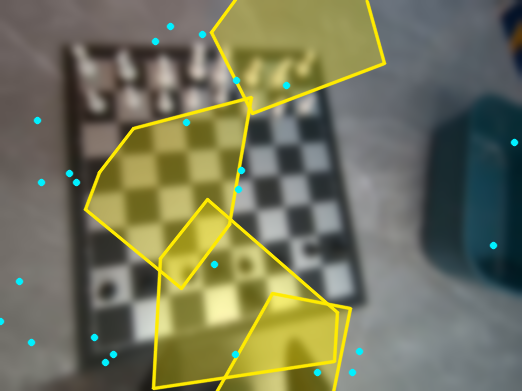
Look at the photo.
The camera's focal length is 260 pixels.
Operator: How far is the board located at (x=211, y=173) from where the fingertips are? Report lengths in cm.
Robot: About 22.0 cm.
